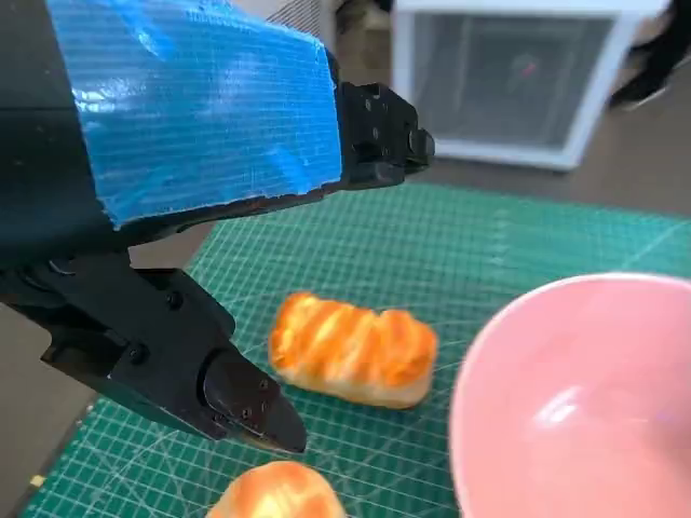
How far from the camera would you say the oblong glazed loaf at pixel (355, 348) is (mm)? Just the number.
264
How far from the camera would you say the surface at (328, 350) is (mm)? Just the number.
265
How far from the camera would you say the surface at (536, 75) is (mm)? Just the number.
1248
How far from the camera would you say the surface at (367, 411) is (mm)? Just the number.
278
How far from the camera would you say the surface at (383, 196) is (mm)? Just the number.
410
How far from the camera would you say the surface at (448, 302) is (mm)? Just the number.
329
